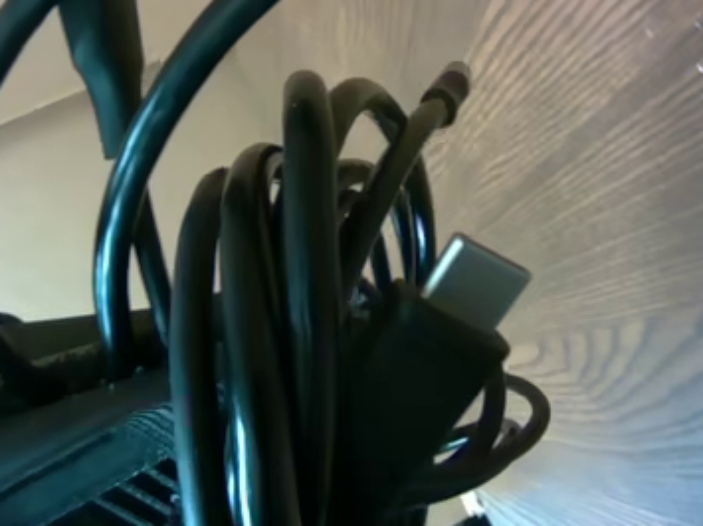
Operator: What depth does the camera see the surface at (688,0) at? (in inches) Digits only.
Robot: 8.6
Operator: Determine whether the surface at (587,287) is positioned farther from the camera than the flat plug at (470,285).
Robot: yep
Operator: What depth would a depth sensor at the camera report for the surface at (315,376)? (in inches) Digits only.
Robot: 3.0
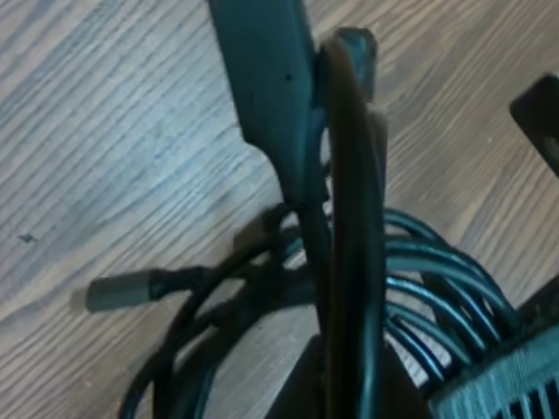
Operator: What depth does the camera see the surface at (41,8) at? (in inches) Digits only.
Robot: 12.4
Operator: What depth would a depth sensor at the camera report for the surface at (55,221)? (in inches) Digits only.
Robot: 12.2
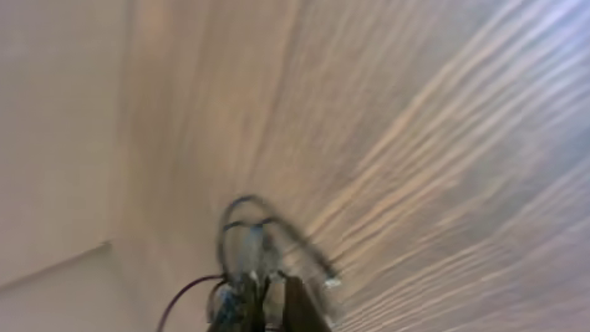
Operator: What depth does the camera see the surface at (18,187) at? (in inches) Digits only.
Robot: 26.2
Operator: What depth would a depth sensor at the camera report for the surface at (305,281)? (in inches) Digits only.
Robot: 16.7
